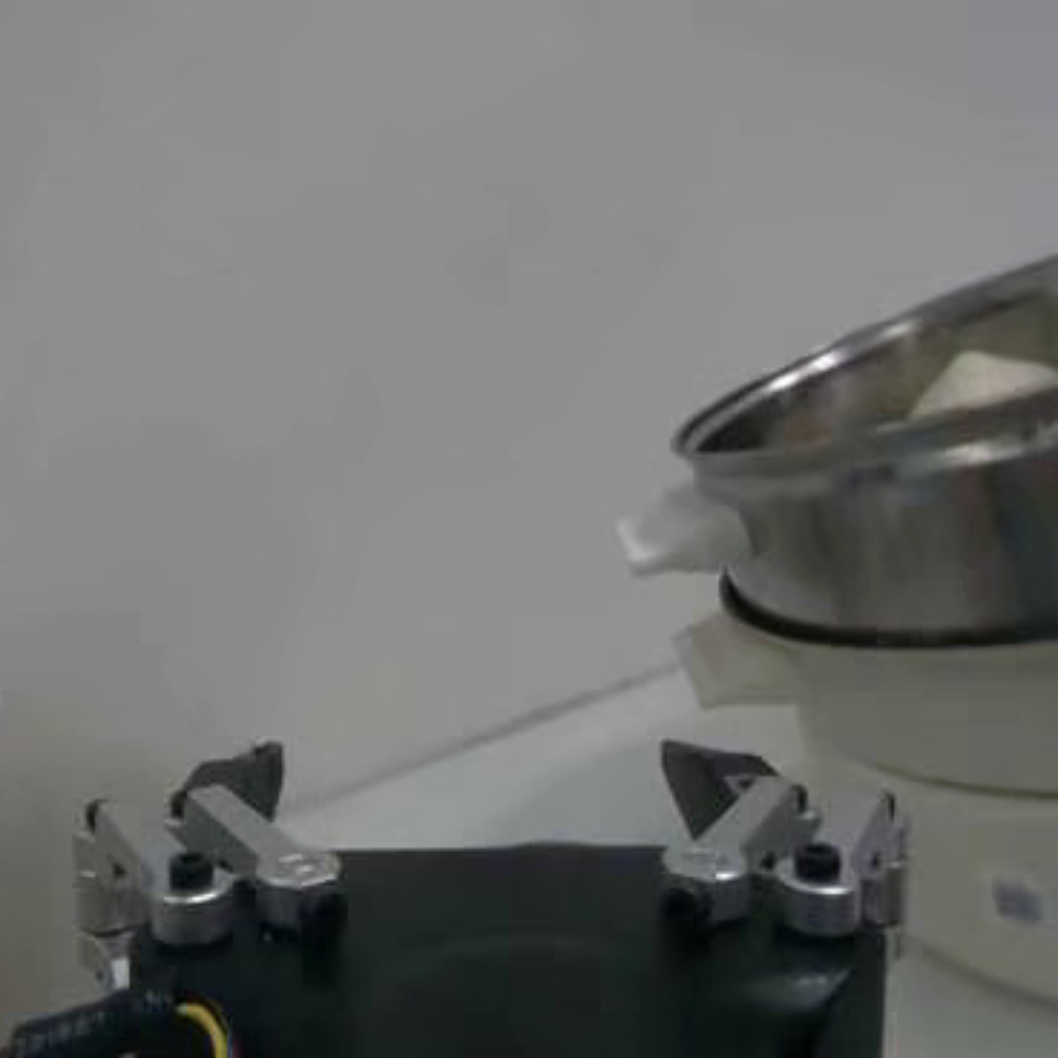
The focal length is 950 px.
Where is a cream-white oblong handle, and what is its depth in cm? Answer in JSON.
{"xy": [688, 533], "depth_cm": 36.8}
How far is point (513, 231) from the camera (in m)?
0.71
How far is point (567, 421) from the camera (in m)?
0.73
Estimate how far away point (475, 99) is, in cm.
69.4
